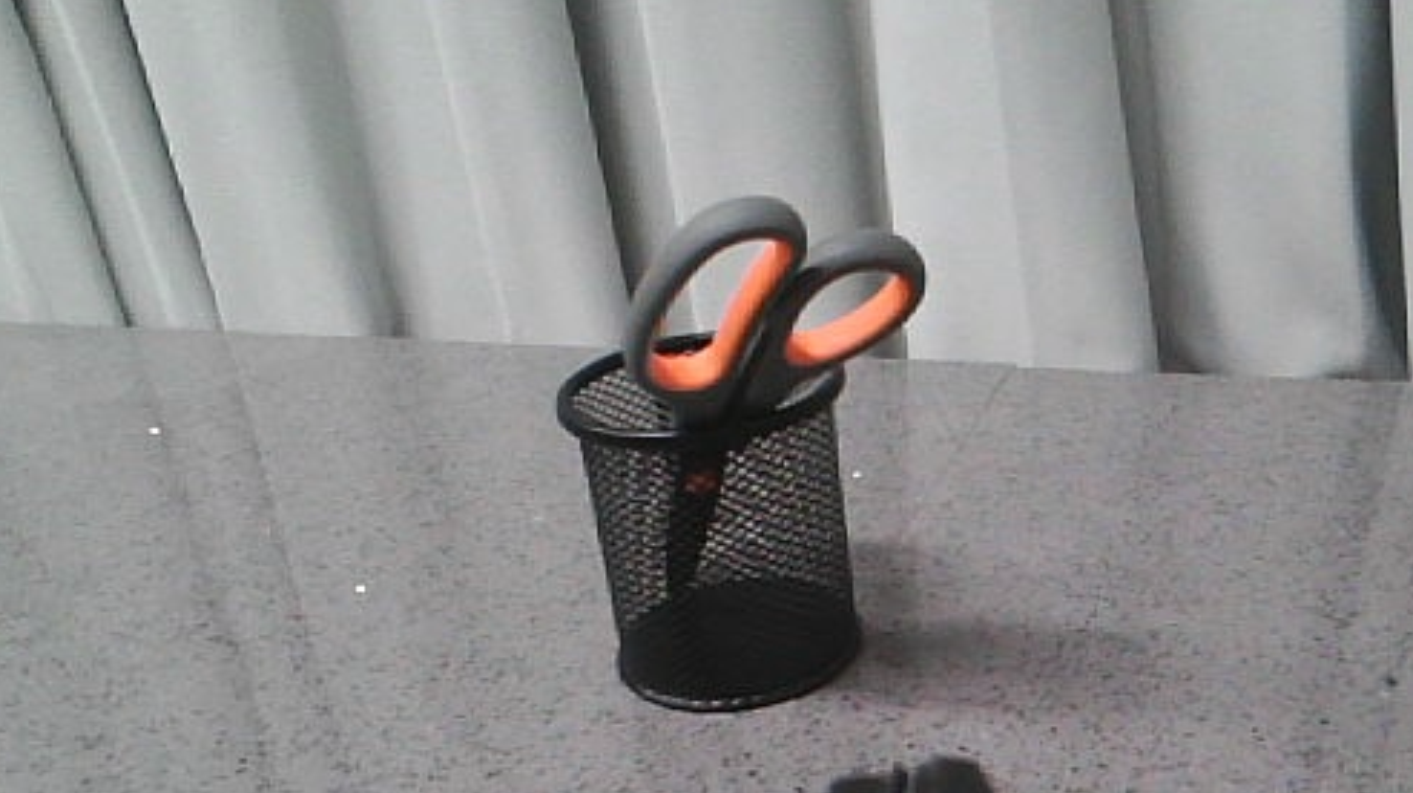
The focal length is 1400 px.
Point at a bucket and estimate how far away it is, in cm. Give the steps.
Pixel: (713, 550)
Endpoints: (601, 537), (842, 520)
Size in the image = √((842 - 601)² + (537 - 520)²) = 242 px
True size ≈ 7.4 cm
Depth = focal length · true size / size in the image = 1400 · 7.4 / 242 = 42.8 cm
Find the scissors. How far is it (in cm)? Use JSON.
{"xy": [765, 320], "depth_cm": 36.3}
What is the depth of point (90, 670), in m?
0.489
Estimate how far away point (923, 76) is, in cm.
66.6
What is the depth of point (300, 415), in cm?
70.6
